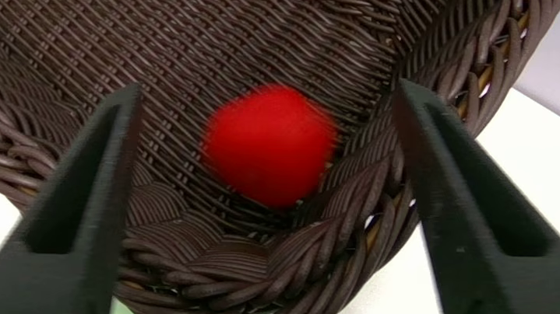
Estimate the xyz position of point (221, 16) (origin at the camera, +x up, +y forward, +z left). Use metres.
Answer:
(0.075, 0.263, 0.031)

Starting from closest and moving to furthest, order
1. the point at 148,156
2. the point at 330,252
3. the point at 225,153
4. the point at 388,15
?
the point at 330,252, the point at 225,153, the point at 148,156, the point at 388,15

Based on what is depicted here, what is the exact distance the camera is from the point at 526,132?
25.8 cm

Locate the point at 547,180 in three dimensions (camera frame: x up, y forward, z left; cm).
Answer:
(-1.0, 24.9, -12.2)

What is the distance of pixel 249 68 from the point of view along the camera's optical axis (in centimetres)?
25.1

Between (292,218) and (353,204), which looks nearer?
(353,204)

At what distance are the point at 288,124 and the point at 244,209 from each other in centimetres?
4.6

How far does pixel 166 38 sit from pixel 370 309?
16.2 cm

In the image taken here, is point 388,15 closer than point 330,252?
No

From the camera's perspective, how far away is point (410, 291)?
0.23 m

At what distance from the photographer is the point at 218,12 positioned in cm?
26.5

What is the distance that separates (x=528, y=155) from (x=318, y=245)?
16.6 centimetres

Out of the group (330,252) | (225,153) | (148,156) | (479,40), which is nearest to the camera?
(330,252)

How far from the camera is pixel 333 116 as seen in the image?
241 mm

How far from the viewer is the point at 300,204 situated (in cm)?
21.6

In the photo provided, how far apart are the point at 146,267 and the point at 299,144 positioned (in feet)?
0.29

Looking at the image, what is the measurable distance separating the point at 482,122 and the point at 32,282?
118mm

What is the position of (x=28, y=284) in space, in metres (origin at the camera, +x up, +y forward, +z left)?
(-0.019, 0.071, 0.036)

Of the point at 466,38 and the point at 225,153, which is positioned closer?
the point at 466,38

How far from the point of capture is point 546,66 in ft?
0.81

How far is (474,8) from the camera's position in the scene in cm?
19.2

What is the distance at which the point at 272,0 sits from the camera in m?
0.27
